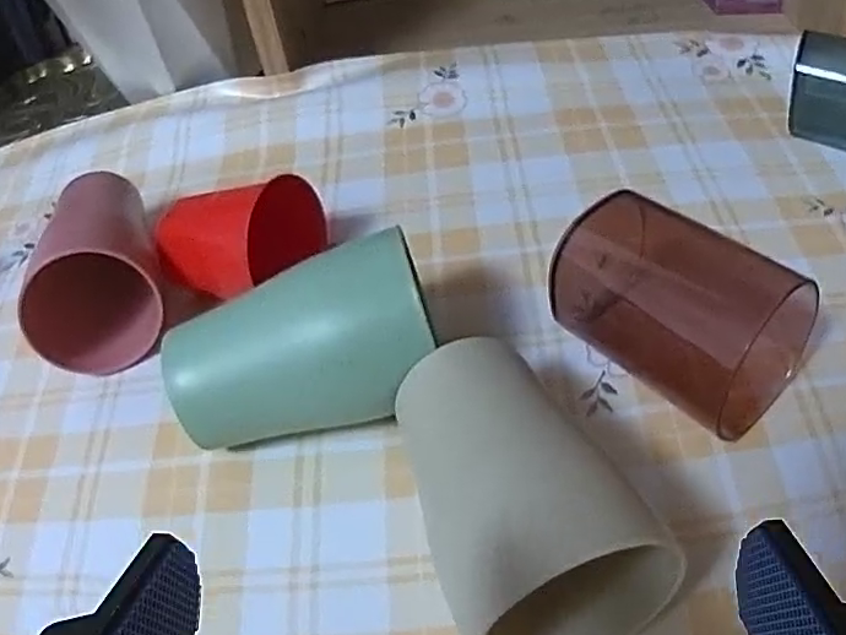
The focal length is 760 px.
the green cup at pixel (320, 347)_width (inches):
2.5
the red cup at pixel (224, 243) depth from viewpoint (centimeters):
32.7
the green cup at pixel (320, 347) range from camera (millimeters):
276
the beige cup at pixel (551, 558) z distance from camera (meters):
0.196
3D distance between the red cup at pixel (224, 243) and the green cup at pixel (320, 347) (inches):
3.5
